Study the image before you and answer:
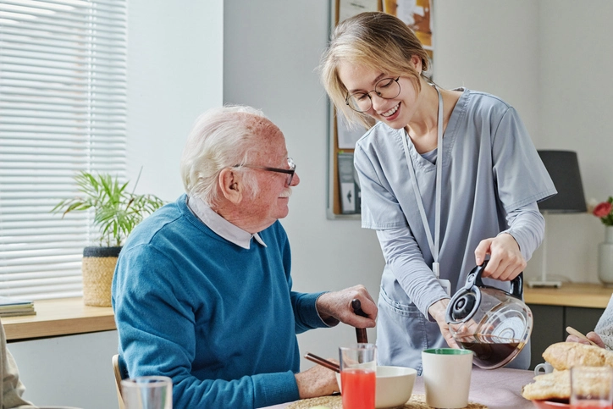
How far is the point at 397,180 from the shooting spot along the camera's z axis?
6.14 feet

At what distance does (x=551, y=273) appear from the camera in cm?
389

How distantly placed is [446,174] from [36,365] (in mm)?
1382

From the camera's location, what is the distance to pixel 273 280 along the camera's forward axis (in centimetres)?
160

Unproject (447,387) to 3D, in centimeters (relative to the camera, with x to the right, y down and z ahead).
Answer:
(24, 31, 117)

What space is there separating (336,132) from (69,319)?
1.32 meters

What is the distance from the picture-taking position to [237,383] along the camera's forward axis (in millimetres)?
1298

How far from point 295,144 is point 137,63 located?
0.71m

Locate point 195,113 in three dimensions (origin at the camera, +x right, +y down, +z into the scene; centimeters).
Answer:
(-42, -35, 259)

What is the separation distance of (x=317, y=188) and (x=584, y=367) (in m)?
2.02

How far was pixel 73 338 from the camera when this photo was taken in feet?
7.21

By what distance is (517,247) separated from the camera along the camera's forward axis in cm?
151

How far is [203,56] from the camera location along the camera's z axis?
2.55 meters

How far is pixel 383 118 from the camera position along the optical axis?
68.6 inches

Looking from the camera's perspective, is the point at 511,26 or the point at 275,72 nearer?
the point at 275,72

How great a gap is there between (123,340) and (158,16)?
1.70 metres

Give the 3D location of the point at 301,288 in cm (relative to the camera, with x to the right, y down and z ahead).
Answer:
(-2, 34, 278)

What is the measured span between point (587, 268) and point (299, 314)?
8.48 feet

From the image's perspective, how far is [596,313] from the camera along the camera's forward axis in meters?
3.10

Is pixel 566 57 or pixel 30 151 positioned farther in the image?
pixel 566 57

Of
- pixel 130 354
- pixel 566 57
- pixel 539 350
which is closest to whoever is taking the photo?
pixel 130 354

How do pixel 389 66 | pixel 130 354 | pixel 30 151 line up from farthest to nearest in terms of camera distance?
pixel 30 151 → pixel 389 66 → pixel 130 354
